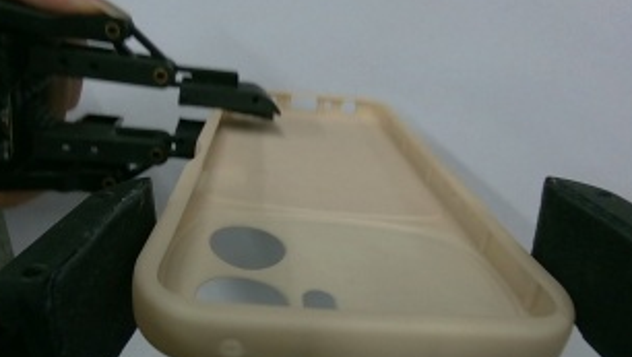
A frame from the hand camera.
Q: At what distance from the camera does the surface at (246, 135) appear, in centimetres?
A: 18.6 centimetres
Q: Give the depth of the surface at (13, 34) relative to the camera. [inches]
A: 5.8 inches
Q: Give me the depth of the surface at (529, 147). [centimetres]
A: 24.9 centimetres
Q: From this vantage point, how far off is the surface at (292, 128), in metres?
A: 0.201 metres
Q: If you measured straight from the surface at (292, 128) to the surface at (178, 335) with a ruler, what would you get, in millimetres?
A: 145 millimetres
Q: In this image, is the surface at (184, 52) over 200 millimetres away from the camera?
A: yes
